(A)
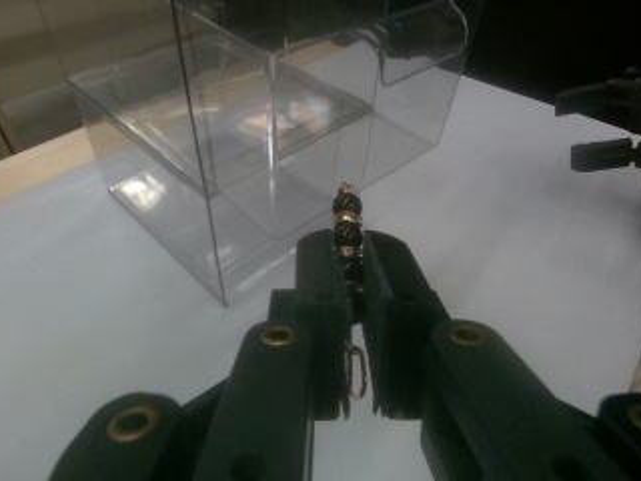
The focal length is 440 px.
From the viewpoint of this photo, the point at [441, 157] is 48.5 cm away.
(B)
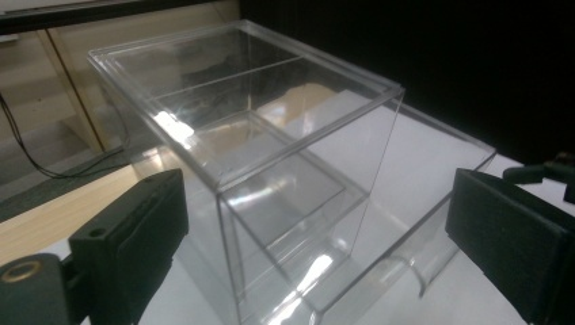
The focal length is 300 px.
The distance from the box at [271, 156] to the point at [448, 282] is 30.5 cm.
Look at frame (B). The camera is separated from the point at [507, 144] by 84.9 cm.
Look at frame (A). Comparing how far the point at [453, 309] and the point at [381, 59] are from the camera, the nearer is the point at [381, 59].
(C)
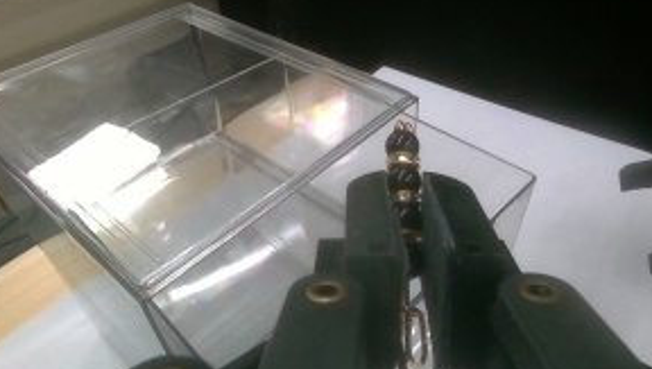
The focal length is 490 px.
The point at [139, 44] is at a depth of 30.3 cm.
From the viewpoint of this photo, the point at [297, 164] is 21.2 cm away.
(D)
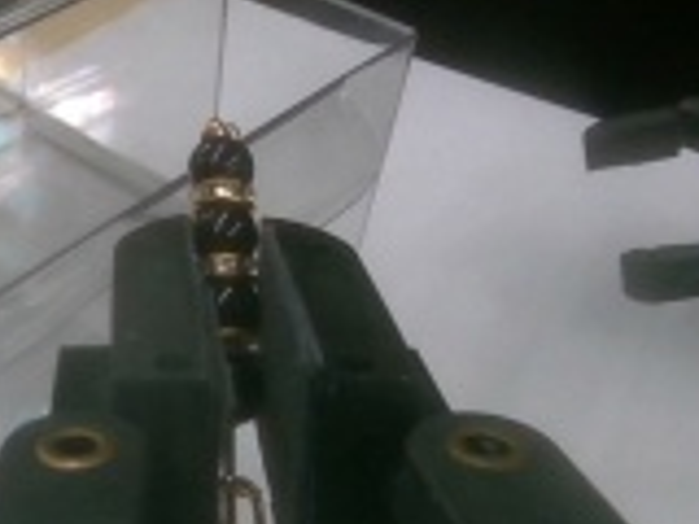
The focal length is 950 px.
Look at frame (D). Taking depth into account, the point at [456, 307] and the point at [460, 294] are 1.1 cm apart.
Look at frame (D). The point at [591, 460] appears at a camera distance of 44.1 cm.
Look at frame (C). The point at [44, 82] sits 27.1 cm from the camera.
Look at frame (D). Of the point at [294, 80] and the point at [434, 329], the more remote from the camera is the point at [434, 329].
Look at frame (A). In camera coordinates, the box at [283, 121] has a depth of 17.3 cm.
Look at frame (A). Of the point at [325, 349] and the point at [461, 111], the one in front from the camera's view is the point at [325, 349].
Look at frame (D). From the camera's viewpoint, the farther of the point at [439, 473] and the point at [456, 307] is the point at [456, 307].
